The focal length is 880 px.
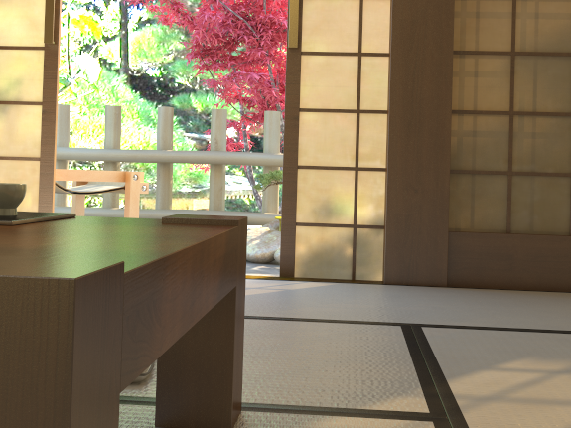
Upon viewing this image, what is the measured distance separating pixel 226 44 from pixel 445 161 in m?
3.66

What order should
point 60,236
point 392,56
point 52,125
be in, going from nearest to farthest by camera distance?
point 60,236 → point 392,56 → point 52,125

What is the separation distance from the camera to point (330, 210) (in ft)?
12.6

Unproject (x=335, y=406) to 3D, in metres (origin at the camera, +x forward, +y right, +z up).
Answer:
(1.67, 0.09, -0.36)

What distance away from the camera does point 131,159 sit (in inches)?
253

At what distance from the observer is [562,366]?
6.90 feet

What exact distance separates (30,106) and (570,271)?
2.44 metres

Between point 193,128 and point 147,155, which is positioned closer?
point 147,155

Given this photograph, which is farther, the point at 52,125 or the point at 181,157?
the point at 181,157

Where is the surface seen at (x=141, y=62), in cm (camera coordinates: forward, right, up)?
(987, -163, 172)

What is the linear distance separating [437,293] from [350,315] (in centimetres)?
72

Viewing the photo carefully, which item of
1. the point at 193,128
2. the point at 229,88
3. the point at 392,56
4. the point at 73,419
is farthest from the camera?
the point at 193,128

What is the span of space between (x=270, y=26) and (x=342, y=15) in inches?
124

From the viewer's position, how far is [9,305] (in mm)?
605

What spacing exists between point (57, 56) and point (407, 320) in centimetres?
210

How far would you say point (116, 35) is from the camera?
9795 mm

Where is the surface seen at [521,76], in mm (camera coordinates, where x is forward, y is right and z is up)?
(3657, 985, 572)

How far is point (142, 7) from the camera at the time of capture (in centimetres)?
984

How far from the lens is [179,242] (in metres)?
1.07

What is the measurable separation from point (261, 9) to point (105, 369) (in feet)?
21.3

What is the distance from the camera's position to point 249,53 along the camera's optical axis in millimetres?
7070

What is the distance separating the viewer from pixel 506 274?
365 centimetres

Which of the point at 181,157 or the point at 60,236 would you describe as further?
the point at 181,157
